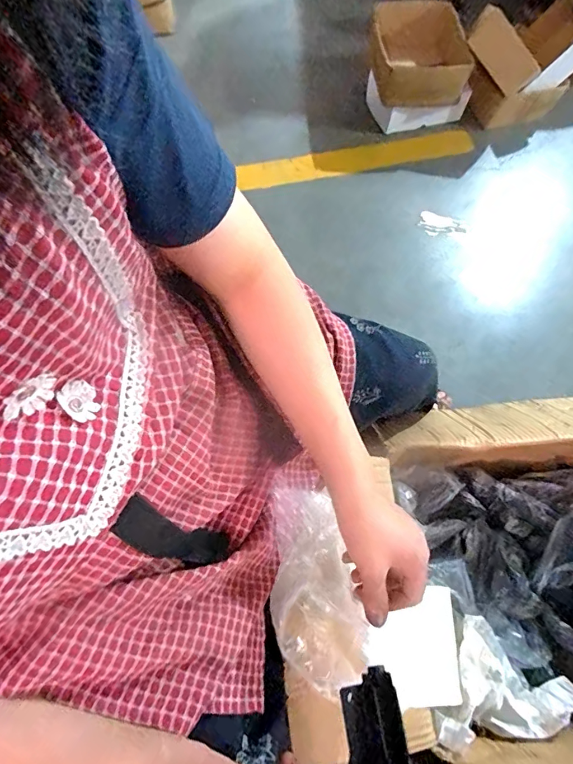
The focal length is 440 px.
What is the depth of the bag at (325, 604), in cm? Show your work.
Edge pixels: (278, 485), (340, 692)
Actual size ≈ 22.8 cm
Size in pixels = √((340 − 278)² + (692 − 485)²) = 216 px
Distance = focal length × actual size ÷ size in pixels = 440 × 22.8 ÷ 216 = 46.4 cm
